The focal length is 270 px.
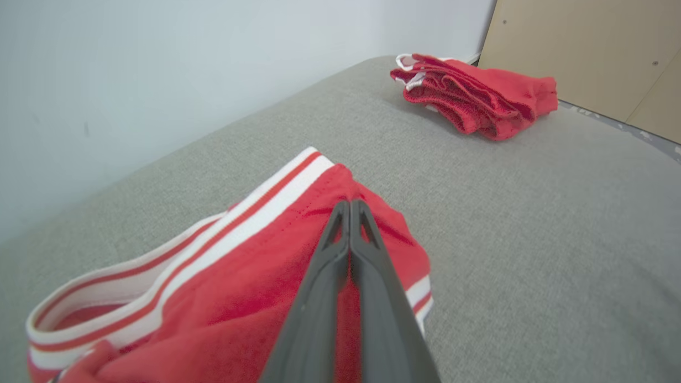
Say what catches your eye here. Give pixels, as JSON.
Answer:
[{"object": "red cloth", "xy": [257, 267]}]

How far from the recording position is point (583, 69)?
2.868 ft

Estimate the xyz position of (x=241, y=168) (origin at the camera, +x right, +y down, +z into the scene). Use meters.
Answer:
(-0.091, -0.021, 0.251)

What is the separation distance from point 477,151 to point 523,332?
0.561ft

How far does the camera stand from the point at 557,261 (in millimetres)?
187

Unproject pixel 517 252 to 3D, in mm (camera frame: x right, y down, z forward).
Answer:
(130, 45, 189)

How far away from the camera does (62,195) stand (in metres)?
0.348

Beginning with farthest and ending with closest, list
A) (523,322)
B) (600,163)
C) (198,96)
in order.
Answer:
(198,96), (600,163), (523,322)

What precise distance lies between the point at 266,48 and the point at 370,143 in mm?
318

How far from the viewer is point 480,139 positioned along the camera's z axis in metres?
0.280

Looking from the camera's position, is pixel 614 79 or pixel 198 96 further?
pixel 614 79

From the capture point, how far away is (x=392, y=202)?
0.217 metres

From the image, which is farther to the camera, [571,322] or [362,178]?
[362,178]

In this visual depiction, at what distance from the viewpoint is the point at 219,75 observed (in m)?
0.431

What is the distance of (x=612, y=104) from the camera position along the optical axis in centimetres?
87.0

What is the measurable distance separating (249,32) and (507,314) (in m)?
0.498

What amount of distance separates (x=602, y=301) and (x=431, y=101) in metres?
0.227

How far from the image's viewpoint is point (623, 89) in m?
0.828
